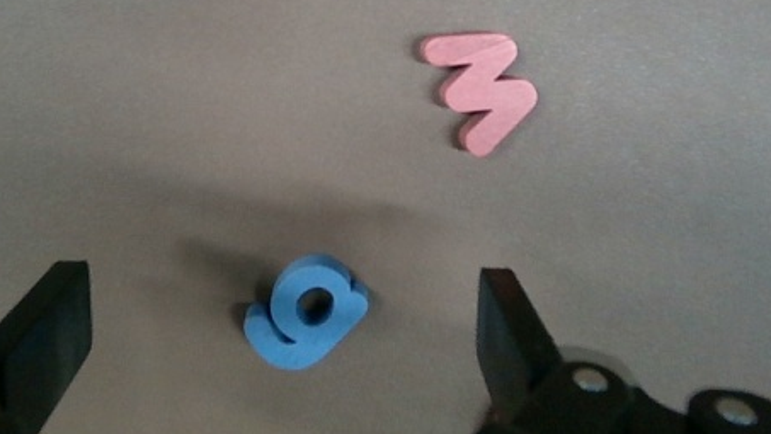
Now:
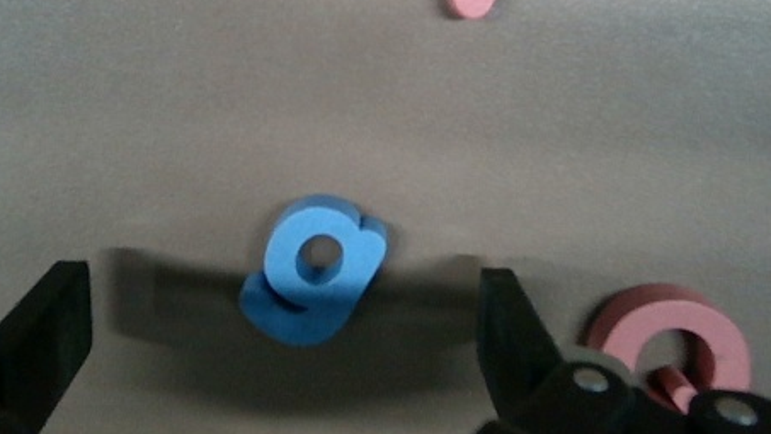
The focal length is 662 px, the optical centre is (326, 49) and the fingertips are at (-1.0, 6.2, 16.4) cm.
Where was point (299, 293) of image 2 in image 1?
[293, 328]
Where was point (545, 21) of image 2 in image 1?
[525, 168]
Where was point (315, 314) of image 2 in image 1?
[302, 347]
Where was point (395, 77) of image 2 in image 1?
[405, 181]
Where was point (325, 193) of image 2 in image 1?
[329, 255]
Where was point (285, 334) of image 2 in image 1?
[274, 357]
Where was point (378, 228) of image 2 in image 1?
[364, 293]
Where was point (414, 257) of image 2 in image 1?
[385, 320]
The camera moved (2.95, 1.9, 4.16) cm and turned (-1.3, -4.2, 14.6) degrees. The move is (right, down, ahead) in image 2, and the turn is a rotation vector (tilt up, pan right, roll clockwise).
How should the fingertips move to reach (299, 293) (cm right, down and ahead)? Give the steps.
In image 1: (293, 328)
Lens distortion: small
Corrected for the turn = (293, 328) rotated by (1.3, 4.2, -14.6) degrees = (410, 305)
Disparity in x = 410 - 299 = 111 px
Pixels from centre = 410 - 326 = 84 px
Depth = (focal length × move right - pixels from centre × move ahead) / disparity = (662 × 2.95 - 84 × 4.16) / 111 = (1952.9 - 349.44) / 111 = 1603.46 / 111 = 14.4 cm
Right of the camera = (x - centre x) × depth / focal length = (299 - 326) × 14.4 / 662 = -0.6 cm
Down from the camera = (y - centre y) × depth / focal length = (293 - 49) × 14.4 / 662 = 5.3 cm
From the fingertips = (right, down, depth) - fingertips = (-0.6, 5.3, 14.4) - (-1.0, 6.2, 16.4) = (0.4, -0.9, -2.0) cm
Between the fingers? maybe
